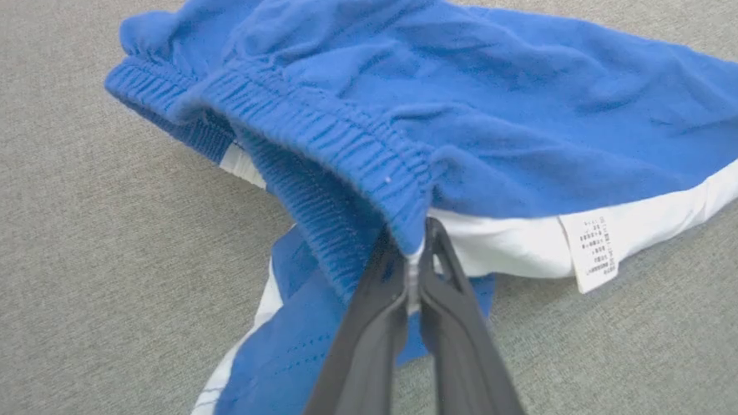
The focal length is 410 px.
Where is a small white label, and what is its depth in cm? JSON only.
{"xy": [585, 226], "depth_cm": 14.5}
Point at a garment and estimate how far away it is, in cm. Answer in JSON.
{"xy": [652, 123], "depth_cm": 20.4}
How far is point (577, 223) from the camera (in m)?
0.143
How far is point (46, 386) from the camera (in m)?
0.150
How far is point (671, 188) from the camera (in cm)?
17.9
